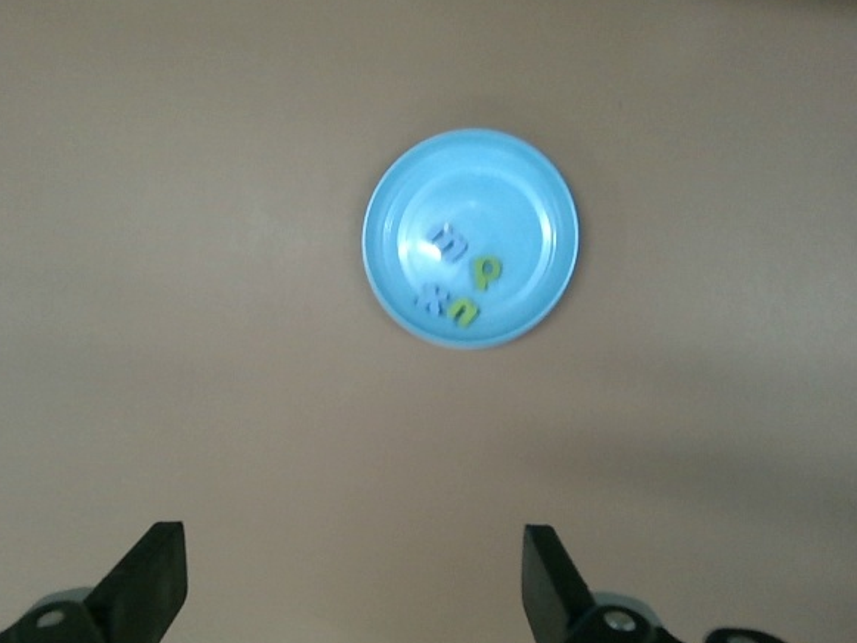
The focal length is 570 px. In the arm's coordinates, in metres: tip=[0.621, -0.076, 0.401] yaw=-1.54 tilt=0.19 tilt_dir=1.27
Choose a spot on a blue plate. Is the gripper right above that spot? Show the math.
Blue plate: pixel (471, 220)
Where the gripper would land: (452, 391)
Gap right in the image ≈ 0.021 m
Gap up in the image ≈ 0.163 m
Image right, in the arm's axes = (cos(yaw), sin(yaw)) = (cos(-1.54), sin(-1.54)) = (0.031, -1.000)
Image up, in the arm's axes = (-sin(yaw), cos(yaw)) = (1.000, 0.031)
Move = gap right × image right + gap up × image up = 0.021 × (0.031, -1.000) + 0.163 × (1.000, 0.031) = (0.164, -0.016) m
New position = tip + move = (0.621, -0.076) + (0.164, -0.016) = (0.785, -0.092) m
Distance to move = √(0.164² + (-0.016)²) = 0.165 m
Lined up (within 0.02 m)? 0.165 ≥ 0.02, so no
